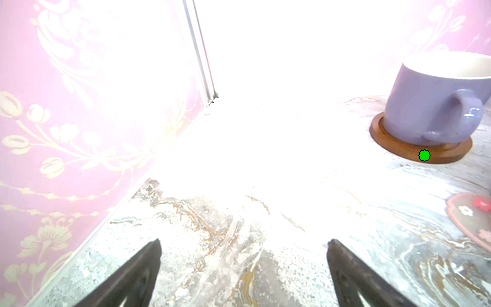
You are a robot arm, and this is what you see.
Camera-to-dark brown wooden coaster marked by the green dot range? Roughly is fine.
~0.22 m
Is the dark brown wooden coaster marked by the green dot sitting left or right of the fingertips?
Right
